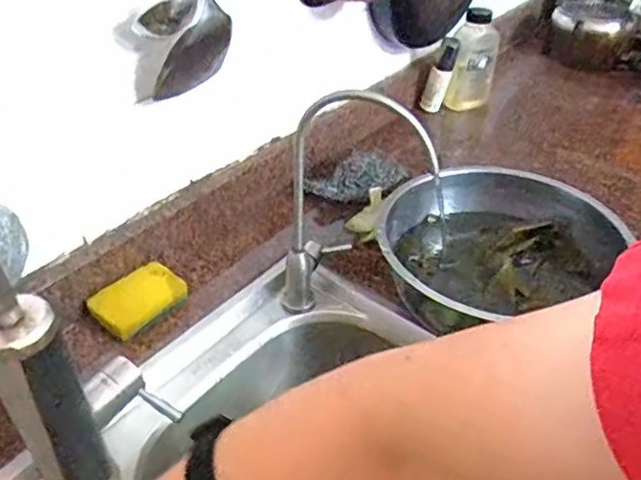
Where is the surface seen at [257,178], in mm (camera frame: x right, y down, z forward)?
(-81, -80, 782)

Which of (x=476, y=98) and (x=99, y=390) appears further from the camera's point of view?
(x=476, y=98)

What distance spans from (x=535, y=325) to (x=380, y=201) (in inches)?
21.78

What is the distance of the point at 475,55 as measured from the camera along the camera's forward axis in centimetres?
98.2

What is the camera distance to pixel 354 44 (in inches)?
37.75

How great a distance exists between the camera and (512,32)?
1147mm

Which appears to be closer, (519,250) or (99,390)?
(99,390)

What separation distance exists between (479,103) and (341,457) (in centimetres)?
85.9

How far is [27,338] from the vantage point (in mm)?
385

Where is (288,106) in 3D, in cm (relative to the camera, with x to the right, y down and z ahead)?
(-6.0, -24.9, 112.5)

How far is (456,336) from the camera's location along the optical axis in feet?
0.885

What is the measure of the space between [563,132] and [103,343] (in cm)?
78.7

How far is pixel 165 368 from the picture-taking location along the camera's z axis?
1.999 feet

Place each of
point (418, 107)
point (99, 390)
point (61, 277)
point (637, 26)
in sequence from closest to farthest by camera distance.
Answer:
point (99, 390) < point (61, 277) < point (418, 107) < point (637, 26)

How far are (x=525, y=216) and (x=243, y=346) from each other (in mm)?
357

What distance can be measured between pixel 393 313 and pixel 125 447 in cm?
30.6

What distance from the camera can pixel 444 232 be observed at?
71.8 cm

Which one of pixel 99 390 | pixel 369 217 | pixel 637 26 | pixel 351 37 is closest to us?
pixel 99 390

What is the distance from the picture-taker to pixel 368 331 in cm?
68.0

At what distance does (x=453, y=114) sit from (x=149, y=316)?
0.658m

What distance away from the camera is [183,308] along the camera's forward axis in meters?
0.666

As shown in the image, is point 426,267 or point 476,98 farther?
point 476,98

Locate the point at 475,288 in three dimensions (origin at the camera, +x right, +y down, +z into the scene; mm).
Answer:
(169, 52, 650)
